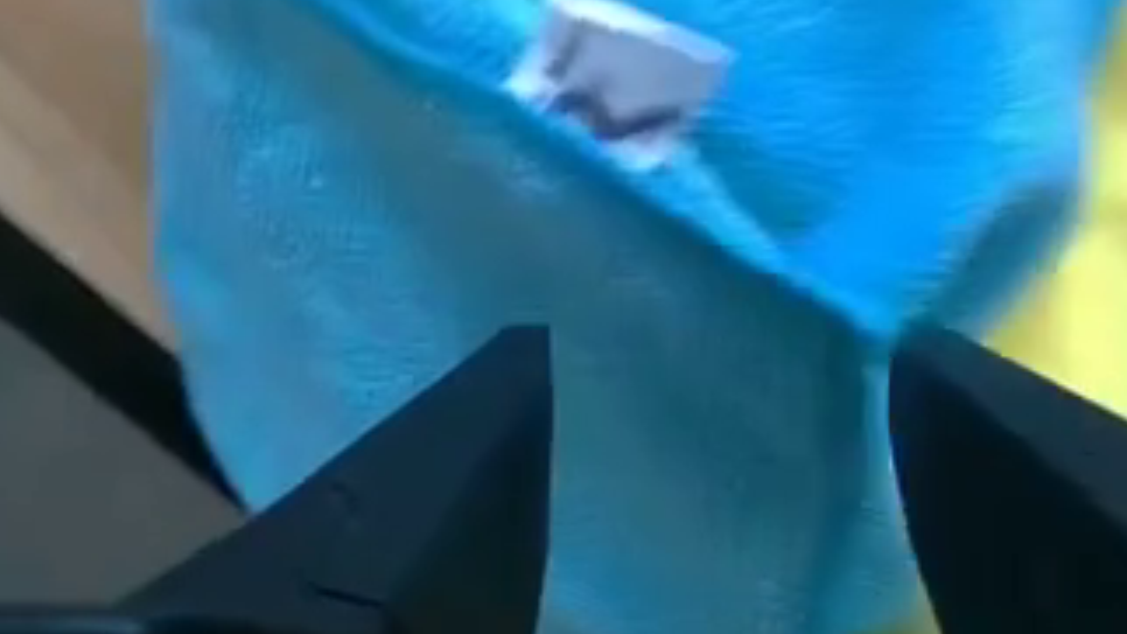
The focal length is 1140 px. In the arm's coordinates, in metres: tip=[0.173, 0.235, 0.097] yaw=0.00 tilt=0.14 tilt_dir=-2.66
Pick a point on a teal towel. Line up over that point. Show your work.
Teal towel: pixel (645, 246)
Spot straight below the gripper: (746, 270)
Error right in the image: about -0.011 m
Error up in the image: about 0.003 m
Image right, in the arm's axes = (cos(yaw), sin(yaw)) = (cos(0.00), sin(0.00)) = (1.000, 0.000)
Image up, in the arm's axes = (-sin(yaw), cos(yaw)) = (0.000, 1.000)
Move = error right * image right + error up * image up = -0.011 * (1.000, 0.000) + 0.003 * (0.000, 1.000) = (-0.011, 0.003) m
New position = tip + move = (0.173, 0.235) + (-0.011, 0.003) = (0.162, 0.238) m
Distance to move = sqrt((-0.011)^2 + 0.003^2) = 0.011 m
Lined up before the move (within 0.02 m)? 0.011 < 0.02, so yes
